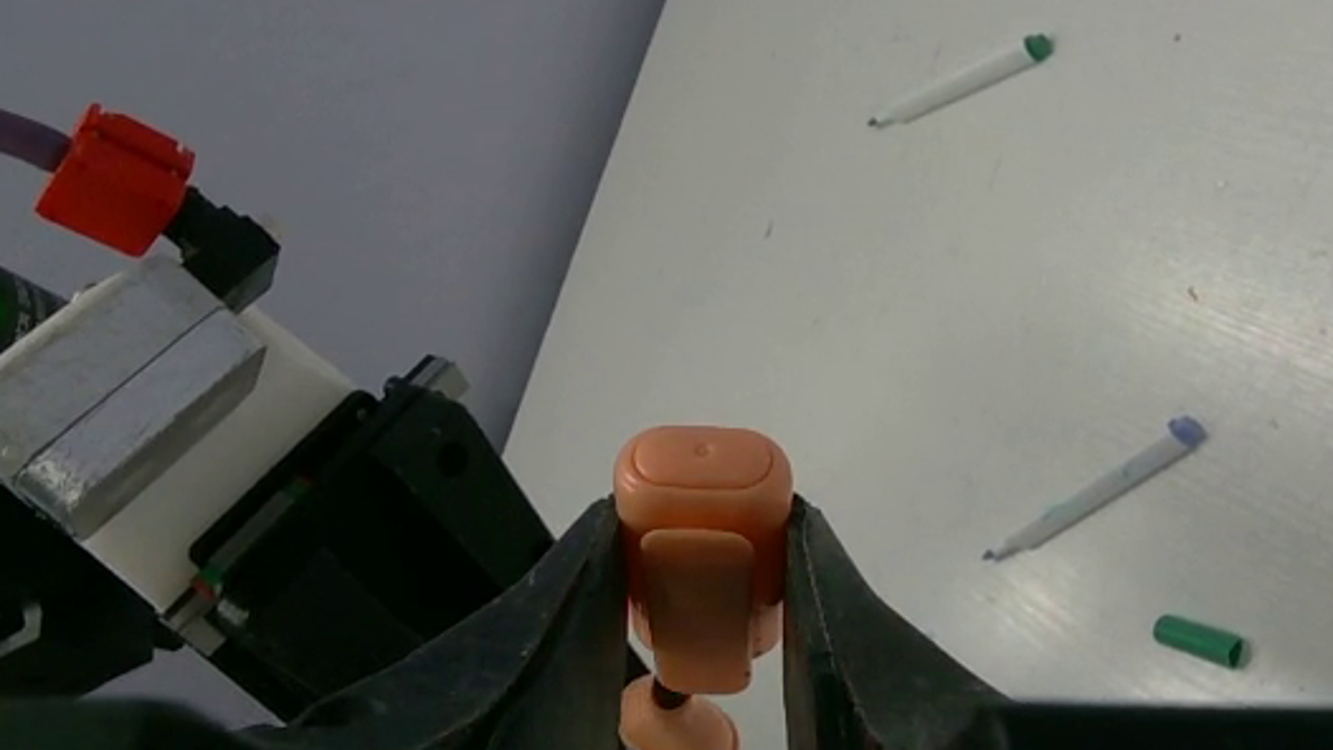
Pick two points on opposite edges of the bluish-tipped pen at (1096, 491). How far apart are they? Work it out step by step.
Actual size ≈ 10.9 cm
Edges: (996, 558), (1199, 423)
Size in the image = √((1199 − 996)² + (558 − 423)²) = 244 px
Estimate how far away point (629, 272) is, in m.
0.740
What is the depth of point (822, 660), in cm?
9.0
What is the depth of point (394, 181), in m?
0.744
